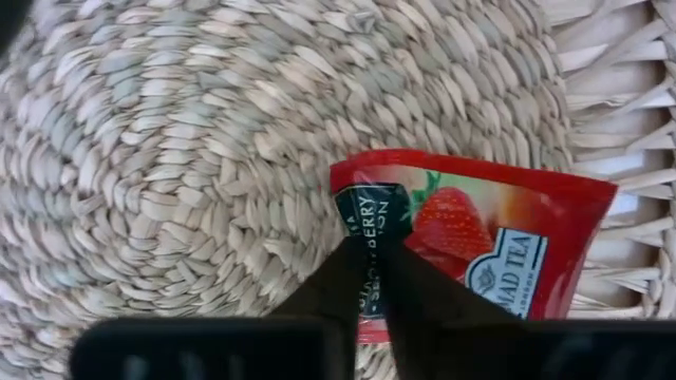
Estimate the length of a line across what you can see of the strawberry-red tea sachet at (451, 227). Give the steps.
True span: about 6.9 cm
Opposite edges: (337, 204), (584, 254)
Apparent span = sqrt((584 - 337)^2 + (254 - 204)^2) = 252 px
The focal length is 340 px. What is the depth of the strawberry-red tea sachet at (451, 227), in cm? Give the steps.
Depth = focal length * true span / apparent span = 340 * 6.9 / 252 = 9.3 cm
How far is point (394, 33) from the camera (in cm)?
9.5
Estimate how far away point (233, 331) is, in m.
0.035
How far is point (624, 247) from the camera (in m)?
0.111
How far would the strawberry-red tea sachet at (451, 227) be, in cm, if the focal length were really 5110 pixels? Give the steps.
Depth = focal length * true span / apparent span = 5110 * 6.9 / 252 = 139.9 cm
